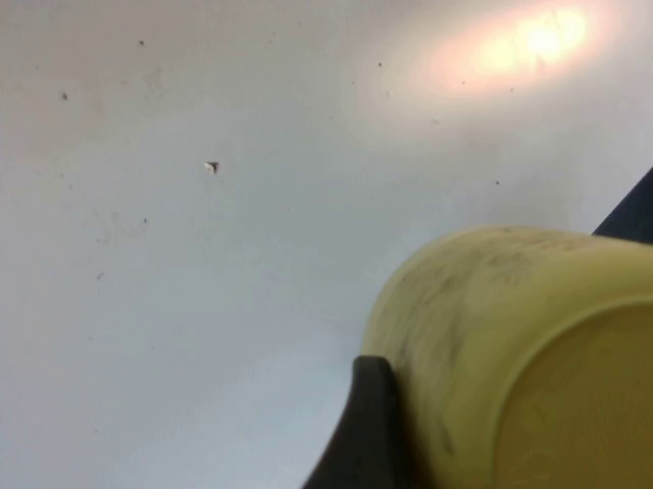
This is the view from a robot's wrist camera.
[request] Looking at this photo, what's the depth of point 48,422? No need to be exact. Spell it out.
[reply] twenty-five centimetres
[request] For the log: distance between point 48,422 and point 244,165? No need to be exact. Spell it out.
[reply] fifteen centimetres
[request] From point 157,124, how far is point 363,386? No need to be exact. Spell it out.
[reply] twenty-two centimetres
[request] Distance of point 200,107 relative to point 209,155? No need to be exact. Spell it out.
[reply] two centimetres
[request] Say the depth of point 209,155. No need to be exact. Spell it out.
[reply] thirty centimetres
[request] I need to know: is point 157,124 over 12 centimetres from the camera?
[reply] yes
[request] Is point 244,165 farther from the camera than point 363,386, or is it the other way around?
[reply] point 244,165
